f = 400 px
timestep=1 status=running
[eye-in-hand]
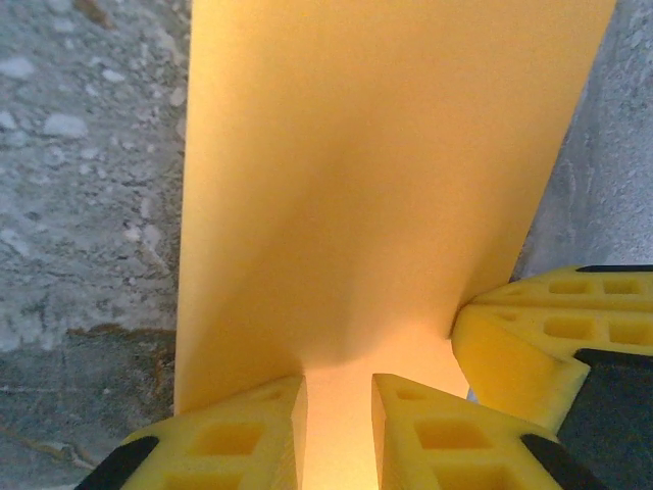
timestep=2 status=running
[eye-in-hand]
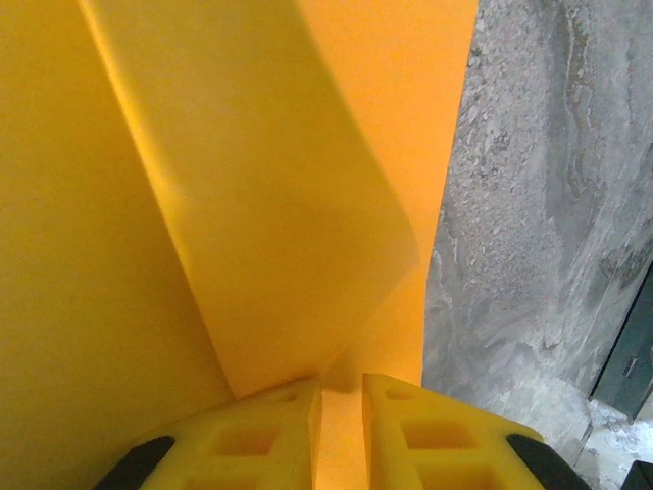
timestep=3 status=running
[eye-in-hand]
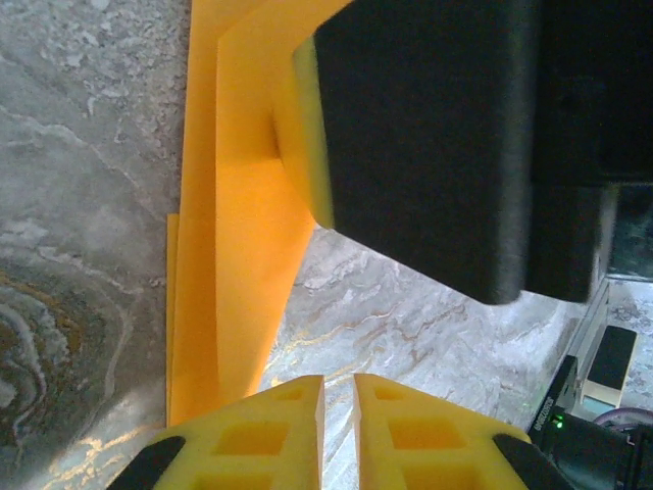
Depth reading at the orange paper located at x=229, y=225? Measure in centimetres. 10.5 centimetres
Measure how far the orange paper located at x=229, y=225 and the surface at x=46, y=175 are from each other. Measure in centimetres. 4.1 centimetres
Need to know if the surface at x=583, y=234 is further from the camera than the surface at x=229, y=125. no
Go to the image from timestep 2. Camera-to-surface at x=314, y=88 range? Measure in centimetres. 6.3 centimetres
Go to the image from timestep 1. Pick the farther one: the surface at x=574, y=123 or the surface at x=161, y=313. the surface at x=574, y=123
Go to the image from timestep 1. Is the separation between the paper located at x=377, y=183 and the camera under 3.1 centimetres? no
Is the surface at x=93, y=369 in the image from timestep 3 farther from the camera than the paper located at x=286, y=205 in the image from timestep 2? yes
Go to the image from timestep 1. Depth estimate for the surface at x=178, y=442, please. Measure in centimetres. 6.2 centimetres
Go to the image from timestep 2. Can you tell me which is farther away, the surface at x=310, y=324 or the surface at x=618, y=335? the surface at x=618, y=335
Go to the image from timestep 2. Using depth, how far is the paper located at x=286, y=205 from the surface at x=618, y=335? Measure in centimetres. 49.0 centimetres
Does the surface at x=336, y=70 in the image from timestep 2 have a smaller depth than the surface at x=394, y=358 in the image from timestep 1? yes
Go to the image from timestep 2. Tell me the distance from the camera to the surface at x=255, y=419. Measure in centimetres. 7.0 centimetres
